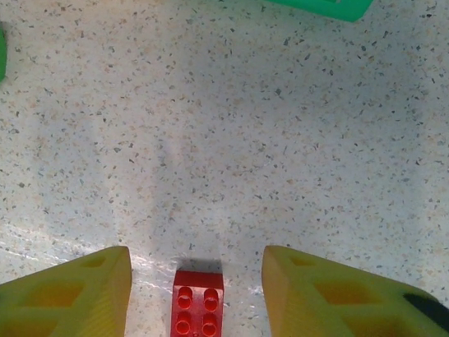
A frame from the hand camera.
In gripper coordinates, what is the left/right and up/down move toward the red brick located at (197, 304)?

0.2 centimeters right, then 10.4 centimeters down

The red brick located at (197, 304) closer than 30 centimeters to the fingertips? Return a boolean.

true

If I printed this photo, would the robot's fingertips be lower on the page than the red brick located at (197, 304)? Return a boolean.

false

